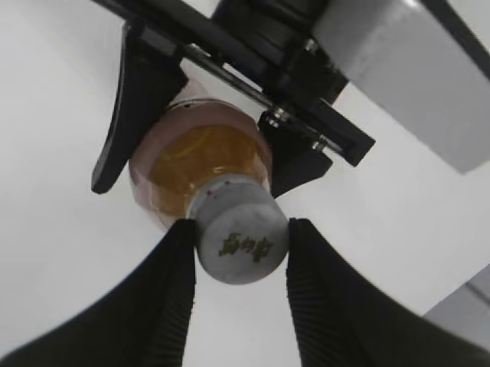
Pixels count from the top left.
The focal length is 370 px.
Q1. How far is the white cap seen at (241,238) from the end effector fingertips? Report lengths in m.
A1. 0.011

